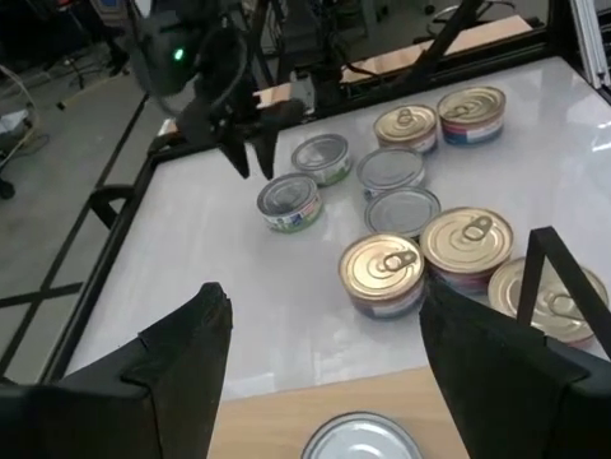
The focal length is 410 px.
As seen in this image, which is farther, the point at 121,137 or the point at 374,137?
the point at 121,137

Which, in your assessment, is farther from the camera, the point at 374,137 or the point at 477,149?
the point at 374,137

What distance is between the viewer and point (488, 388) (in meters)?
0.08

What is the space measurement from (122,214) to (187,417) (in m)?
0.71

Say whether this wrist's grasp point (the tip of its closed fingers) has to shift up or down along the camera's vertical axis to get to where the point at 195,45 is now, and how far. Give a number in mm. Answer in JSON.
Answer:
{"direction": "up", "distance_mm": 212}

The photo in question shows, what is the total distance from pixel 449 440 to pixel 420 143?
38.7cm

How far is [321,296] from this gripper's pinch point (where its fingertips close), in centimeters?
37.2

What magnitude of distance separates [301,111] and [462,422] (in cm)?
45.1

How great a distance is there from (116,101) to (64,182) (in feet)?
4.07

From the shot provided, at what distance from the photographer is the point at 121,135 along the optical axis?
3.28 metres

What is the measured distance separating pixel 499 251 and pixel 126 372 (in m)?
0.40

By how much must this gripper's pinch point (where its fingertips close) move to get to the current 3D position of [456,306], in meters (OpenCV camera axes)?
(0.027, -0.004, -0.020)

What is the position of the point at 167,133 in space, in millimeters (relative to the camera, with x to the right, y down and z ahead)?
(-296, -206, 870)

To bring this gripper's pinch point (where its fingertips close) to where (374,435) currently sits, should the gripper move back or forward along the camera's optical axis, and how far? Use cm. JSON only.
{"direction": "forward", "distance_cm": 17.8}

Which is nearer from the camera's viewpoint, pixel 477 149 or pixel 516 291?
pixel 516 291

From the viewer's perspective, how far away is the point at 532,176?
0.51 metres

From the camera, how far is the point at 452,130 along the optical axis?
1.883 feet

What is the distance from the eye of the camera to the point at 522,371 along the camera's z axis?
0.220 ft

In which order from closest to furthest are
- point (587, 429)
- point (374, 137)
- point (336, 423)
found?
1. point (587, 429)
2. point (336, 423)
3. point (374, 137)

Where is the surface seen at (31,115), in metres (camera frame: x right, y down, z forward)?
(-3.009, -1.250, 4.354)

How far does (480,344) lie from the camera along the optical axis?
0.08 meters

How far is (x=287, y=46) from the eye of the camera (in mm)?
649

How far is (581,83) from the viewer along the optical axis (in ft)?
1.99

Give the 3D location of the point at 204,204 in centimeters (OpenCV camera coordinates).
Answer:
(-16.9, -4.1, 67.9)

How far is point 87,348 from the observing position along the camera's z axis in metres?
0.53

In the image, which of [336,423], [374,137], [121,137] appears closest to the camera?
[336,423]

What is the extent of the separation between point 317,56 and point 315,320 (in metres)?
0.41
